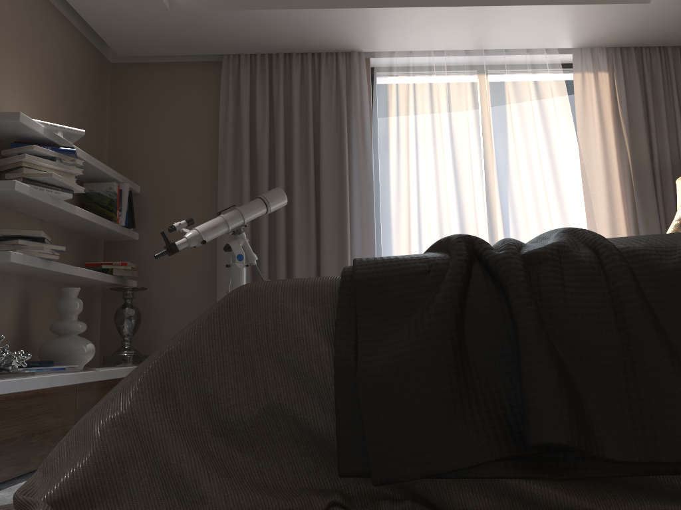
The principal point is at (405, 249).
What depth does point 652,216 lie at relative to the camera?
13.0ft

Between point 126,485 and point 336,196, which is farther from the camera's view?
point 336,196

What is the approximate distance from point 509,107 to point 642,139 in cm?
94

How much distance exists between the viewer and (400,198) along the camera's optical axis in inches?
156

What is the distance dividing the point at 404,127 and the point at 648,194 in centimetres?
173

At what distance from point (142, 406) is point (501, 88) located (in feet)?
12.7

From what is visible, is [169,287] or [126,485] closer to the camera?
[126,485]

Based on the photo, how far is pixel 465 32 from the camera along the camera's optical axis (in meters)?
3.90

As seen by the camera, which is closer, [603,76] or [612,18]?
[612,18]

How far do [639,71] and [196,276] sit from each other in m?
3.43

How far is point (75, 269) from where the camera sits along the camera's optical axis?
314cm

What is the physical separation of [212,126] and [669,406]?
13.2ft

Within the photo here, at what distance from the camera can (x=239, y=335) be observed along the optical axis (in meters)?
0.68

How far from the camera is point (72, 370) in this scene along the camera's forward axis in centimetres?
283

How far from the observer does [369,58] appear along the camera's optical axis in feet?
13.8

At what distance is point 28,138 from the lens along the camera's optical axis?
2913 millimetres

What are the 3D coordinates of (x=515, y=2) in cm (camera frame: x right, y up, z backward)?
(68, 153, -362)

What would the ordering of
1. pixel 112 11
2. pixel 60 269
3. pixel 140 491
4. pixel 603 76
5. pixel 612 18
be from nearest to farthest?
pixel 140 491 < pixel 60 269 < pixel 112 11 < pixel 612 18 < pixel 603 76

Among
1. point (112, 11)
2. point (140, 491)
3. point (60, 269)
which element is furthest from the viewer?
point (112, 11)

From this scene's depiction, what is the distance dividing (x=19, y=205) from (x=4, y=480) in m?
1.38

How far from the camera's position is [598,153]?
4082 millimetres

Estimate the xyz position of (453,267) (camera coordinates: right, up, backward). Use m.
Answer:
(0.06, -0.02, -0.66)

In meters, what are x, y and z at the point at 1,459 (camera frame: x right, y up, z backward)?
(-1.49, -0.78, -2.16)
